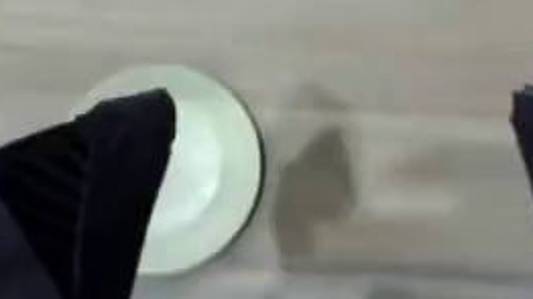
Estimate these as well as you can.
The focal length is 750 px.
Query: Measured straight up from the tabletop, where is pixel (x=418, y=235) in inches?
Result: ~0.0 in
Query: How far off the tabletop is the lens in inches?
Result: ~16.3 in
